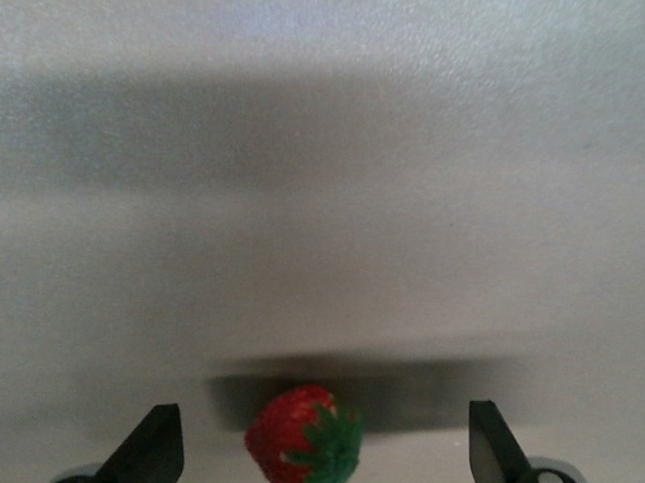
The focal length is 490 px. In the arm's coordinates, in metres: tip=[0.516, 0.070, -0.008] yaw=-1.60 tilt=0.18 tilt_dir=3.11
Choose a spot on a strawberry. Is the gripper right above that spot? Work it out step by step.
Strawberry: pixel (302, 440)
Where the gripper would land: (326, 411)
Offset right in the image ≈ -0.005 m
Offset up in the image ≈ 0.007 m, ignoring height (the point only appears below the landing spot because of the viewpoint)
Image right, in the arm's axes = (cos(yaw), sin(yaw)) = (cos(-1.60), sin(-1.60)) = (-0.029, -1.000)
Image up, in the arm's axes = (-sin(yaw), cos(yaw)) = (1.000, -0.029)
Move = offset right * image right + offset up * image up = -0.005 * (-0.029, -1.000) + 0.007 * (1.000, -0.029) = (0.007, 0.005) m
New position = tip + move = (0.516, 0.070) + (0.007, 0.005) = (0.523, 0.075) m
Distance to move = sqrt(0.007^2 + 0.005^2) = 0.009 m
Lined up (within 0.02 m)? 0.009 < 0.02, so yes
